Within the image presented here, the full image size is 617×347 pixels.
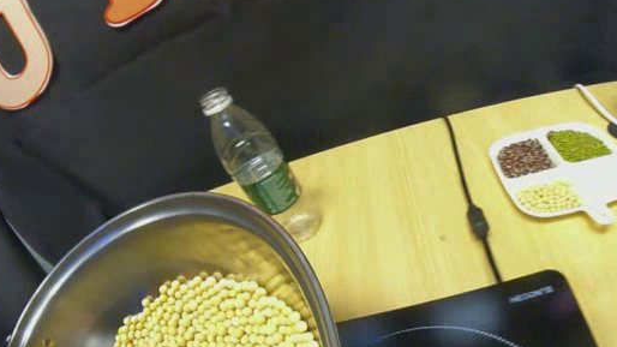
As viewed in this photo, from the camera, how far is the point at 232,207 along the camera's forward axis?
0.174m

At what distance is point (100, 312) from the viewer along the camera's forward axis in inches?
8.55

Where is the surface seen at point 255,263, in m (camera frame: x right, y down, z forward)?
(-0.028, 0.051, 0.190)

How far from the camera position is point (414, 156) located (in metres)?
0.356

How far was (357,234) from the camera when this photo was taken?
12.70 inches

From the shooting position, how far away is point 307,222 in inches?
14.09

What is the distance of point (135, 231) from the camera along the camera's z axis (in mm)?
205

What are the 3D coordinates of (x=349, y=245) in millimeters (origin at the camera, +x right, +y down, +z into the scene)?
(35, 69, 318)

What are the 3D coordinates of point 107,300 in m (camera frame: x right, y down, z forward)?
(-0.140, 0.087, 0.219)

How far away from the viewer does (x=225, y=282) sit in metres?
0.211

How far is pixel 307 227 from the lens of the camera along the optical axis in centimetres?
35.7

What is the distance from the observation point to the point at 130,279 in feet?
0.724
